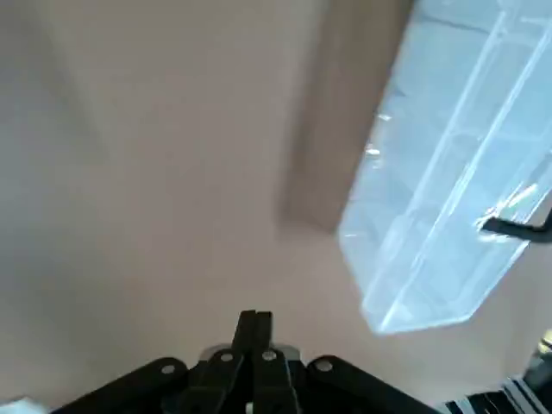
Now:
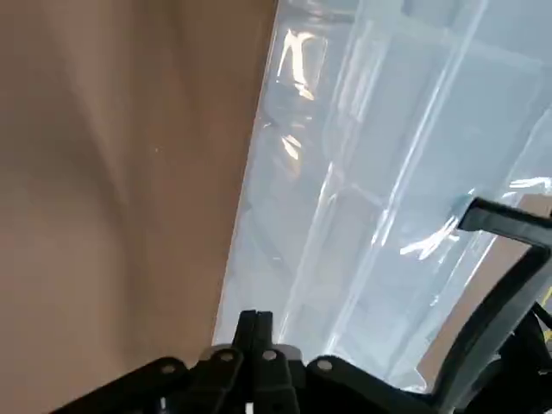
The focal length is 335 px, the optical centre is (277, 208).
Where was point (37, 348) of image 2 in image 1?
[228, 193]
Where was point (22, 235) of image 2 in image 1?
[240, 100]
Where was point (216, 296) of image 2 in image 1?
[349, 173]
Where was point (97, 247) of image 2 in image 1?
[280, 116]
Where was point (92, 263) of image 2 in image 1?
[274, 129]
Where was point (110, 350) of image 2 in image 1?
[270, 207]
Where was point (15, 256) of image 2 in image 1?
[233, 116]
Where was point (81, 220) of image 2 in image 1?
[275, 92]
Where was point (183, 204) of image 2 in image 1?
[341, 87]
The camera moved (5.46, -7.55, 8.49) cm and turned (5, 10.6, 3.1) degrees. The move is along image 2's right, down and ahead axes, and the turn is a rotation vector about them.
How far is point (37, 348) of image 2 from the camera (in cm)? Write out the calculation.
In image 1: (228, 193)
Lens distortion: small
Without the rotation = (228, 193) rotated by (-5, -10.6, -3.1) degrees = (162, 227)
Shift in x = 162 - 37 = 125 px
Pixels from centre = 162 - 277 = -115 px
Depth = (focal length * move right - pixels from centre * move ahead) / shift = (335 * 5.46 - (-115) * 8.49) / 125 = (1829.1 - (-976.35)) / 125 = 2805.45 / 125 = 22.4 cm
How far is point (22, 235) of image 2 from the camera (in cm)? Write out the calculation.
In image 1: (240, 100)
Lens distortion: small
Without the rotation = (240, 100) rotated by (-5, -10.6, -3.1) degrees = (172, 132)
Shift in x = 172 - 22 = 150 px
Pixels from centre = 172 - 277 = -105 px
Depth = (focal length * move right - pixels from centre * move ahead) / shift = (335 * 5.46 - (-105) * 8.49) / 150 = (1829.1 - (-891.45)) / 150 = 2720.55 / 150 = 18.1 cm
